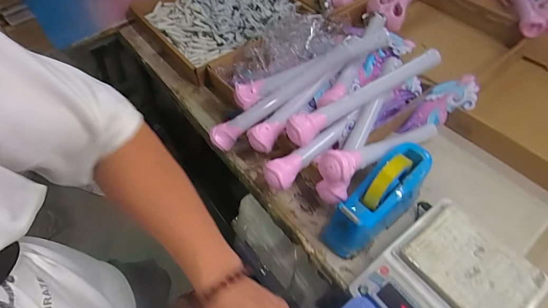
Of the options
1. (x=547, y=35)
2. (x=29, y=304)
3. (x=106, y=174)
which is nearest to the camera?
(x=29, y=304)

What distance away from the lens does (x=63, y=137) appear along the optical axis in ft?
0.866

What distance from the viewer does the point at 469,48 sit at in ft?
3.003

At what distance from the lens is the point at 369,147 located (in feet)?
1.801

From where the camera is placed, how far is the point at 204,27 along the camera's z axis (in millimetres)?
870

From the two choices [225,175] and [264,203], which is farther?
[225,175]

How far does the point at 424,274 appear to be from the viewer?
0.440 metres

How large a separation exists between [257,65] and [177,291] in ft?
2.776

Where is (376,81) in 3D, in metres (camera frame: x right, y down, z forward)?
(0.186, -0.131, 0.585)

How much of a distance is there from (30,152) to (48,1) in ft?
2.480

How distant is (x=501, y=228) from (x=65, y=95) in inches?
26.56

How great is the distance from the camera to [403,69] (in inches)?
23.15

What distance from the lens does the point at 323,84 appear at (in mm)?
639

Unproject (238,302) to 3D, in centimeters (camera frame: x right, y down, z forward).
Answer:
(-3.3, 13.7, 29.7)

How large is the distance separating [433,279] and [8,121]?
19.30 inches

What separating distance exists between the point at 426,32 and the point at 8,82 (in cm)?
98.5

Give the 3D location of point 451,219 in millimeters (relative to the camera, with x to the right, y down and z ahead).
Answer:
(269, 99, 489)

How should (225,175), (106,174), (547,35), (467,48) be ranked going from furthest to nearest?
(225,175), (467,48), (547,35), (106,174)

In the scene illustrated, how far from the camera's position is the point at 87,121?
278mm

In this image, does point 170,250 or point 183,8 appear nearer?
point 170,250

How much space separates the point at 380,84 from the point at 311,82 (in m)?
0.126

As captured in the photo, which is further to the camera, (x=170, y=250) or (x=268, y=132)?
(x=268, y=132)

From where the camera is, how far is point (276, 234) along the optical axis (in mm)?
732
